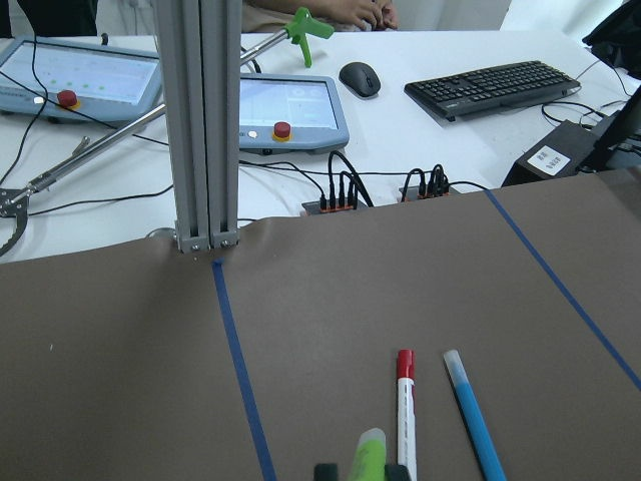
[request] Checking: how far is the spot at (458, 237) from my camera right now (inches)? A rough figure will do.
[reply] 24
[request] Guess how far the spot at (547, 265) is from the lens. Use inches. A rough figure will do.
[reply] 23
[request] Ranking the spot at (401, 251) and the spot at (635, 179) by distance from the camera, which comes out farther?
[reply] spot at (635, 179)
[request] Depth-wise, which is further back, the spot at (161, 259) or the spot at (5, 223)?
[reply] spot at (5, 223)
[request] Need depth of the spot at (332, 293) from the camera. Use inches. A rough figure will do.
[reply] 20
